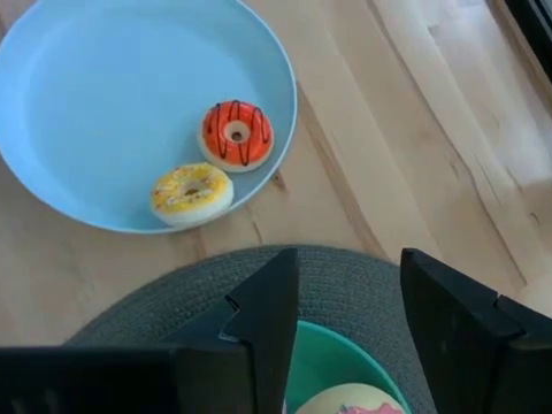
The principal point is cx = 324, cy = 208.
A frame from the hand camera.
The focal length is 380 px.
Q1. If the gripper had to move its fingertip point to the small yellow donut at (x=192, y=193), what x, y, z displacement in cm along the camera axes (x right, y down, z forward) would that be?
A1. (-8.6, -2.6, 10.7)

